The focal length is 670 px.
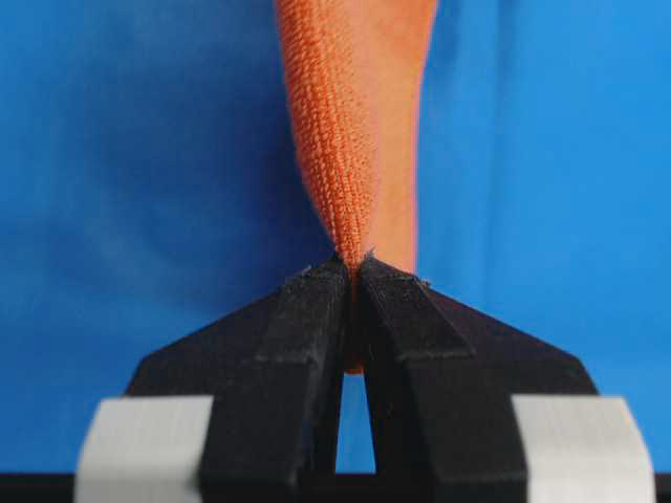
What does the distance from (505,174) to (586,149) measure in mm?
42

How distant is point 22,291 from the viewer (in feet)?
0.861

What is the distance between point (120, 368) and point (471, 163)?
17.7 centimetres

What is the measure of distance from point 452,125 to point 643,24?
112 millimetres

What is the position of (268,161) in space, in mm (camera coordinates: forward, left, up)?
(284, 23, 36)

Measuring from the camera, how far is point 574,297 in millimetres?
299

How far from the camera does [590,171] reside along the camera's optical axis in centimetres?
31.0

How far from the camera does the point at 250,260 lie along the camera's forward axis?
0.277m

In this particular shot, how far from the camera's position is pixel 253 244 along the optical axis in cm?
27.8

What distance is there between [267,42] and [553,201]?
0.147m

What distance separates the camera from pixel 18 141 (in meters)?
0.271

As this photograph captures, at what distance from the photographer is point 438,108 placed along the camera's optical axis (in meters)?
0.306

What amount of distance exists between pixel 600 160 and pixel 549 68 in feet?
0.163

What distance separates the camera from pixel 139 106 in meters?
0.279

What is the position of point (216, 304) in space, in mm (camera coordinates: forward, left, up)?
(272, 44, -23)

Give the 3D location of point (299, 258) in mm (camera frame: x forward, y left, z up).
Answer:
(280, 10, -5)

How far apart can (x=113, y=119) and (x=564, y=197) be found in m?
0.202

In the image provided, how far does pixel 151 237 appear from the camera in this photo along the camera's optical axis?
0.272 meters
